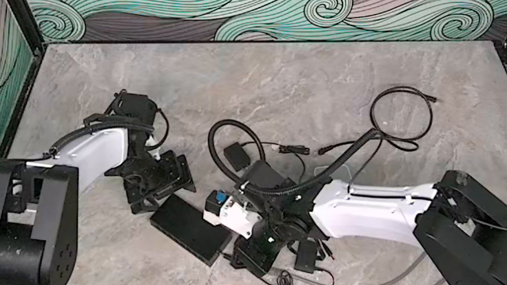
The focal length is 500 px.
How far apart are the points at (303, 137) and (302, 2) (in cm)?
34.2
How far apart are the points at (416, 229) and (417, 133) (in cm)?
59.4
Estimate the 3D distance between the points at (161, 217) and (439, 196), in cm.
55.0
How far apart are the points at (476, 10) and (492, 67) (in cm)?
14.7
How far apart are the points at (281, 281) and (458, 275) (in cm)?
40.8
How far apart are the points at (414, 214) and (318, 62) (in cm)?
71.9
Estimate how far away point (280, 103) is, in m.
1.133
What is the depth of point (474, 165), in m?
1.028
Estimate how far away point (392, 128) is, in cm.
109.0
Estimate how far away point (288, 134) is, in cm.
107.5
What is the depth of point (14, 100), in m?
1.189
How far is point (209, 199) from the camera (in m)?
0.827
